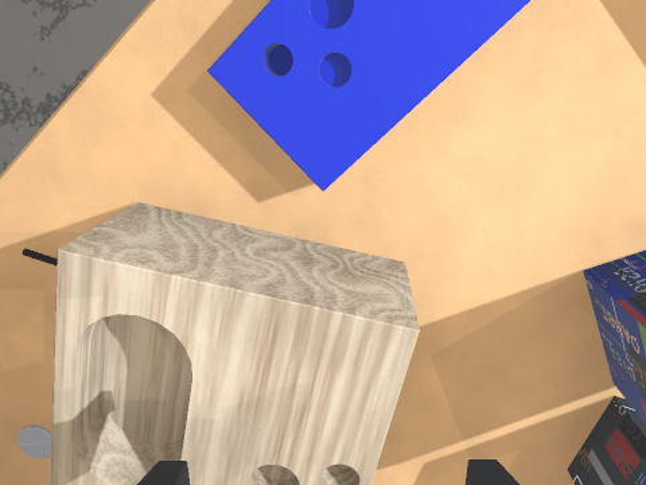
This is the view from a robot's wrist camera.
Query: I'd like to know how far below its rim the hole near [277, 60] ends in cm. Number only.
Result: 1.4
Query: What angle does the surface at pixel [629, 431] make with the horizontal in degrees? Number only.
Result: 90
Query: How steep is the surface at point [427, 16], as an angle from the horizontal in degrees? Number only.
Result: 0
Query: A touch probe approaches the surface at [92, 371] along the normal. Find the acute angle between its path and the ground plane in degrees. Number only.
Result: 0
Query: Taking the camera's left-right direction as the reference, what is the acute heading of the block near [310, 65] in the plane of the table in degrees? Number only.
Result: 44
